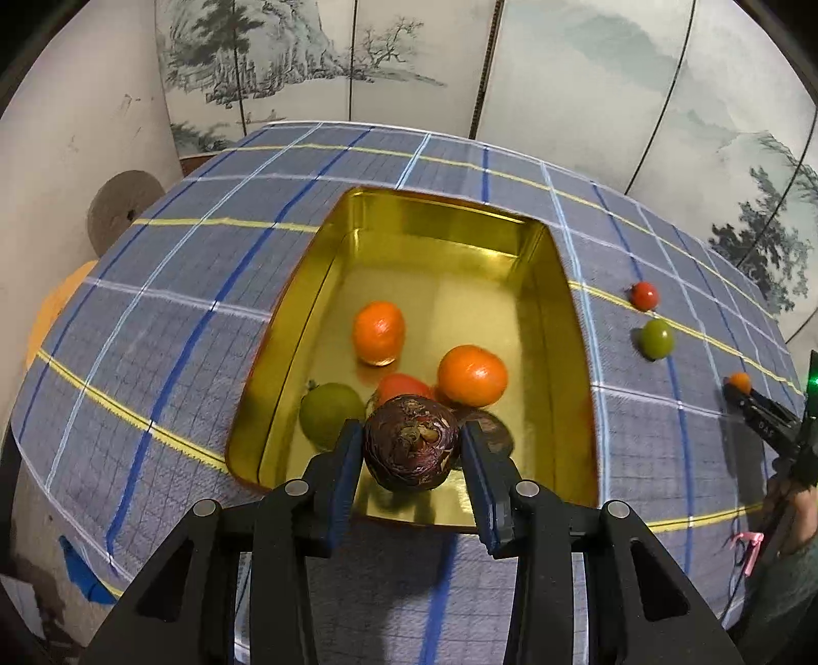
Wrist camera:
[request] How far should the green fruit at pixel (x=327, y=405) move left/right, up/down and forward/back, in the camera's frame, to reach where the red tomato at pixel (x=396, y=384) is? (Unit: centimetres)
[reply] right 3.3 / up 0.9 / forward 1.6
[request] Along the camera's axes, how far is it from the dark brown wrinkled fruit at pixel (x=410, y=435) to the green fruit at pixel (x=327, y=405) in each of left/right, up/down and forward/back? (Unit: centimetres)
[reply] left 4.0 / up 0.1 / forward 4.5
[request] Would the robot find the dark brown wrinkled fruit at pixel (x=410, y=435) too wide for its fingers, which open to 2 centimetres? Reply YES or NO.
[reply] YES
